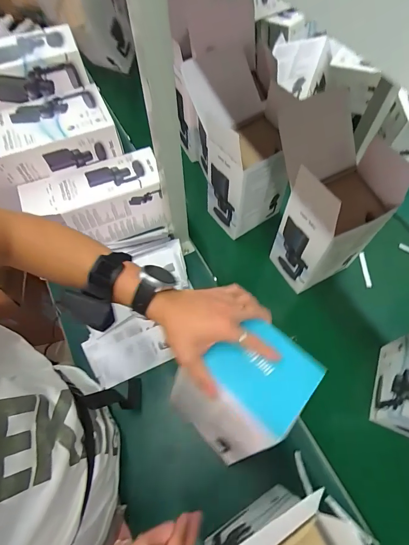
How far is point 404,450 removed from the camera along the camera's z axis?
63.8cm

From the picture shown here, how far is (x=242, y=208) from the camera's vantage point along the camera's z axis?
703 mm

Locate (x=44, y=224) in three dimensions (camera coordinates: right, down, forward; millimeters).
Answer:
(-198, -59, 389)

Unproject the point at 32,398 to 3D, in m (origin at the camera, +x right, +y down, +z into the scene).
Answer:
(-0.201, 0.147, 0.366)

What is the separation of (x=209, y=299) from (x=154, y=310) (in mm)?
73

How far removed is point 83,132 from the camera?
0.653 meters

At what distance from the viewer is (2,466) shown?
1.010ft

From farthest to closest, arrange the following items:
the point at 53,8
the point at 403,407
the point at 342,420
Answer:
the point at 53,8 > the point at 342,420 > the point at 403,407

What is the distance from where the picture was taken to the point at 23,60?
2.089ft

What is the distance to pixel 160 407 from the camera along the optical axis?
627 millimetres

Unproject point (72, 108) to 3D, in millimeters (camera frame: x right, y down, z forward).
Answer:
(-284, -353, 677)

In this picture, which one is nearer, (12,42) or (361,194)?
(361,194)

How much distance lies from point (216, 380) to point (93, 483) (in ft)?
0.741

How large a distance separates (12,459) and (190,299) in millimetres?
248

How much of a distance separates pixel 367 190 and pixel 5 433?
0.647 meters

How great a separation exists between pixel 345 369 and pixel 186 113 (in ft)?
2.497

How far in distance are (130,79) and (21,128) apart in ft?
2.342

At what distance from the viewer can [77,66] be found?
2.226 ft

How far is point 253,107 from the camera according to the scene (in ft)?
2.494

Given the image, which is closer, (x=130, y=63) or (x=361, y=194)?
(x=361, y=194)

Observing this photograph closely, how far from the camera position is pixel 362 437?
68.7 cm

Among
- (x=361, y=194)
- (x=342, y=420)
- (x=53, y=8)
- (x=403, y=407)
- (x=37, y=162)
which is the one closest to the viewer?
(x=403, y=407)

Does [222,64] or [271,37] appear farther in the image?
[271,37]
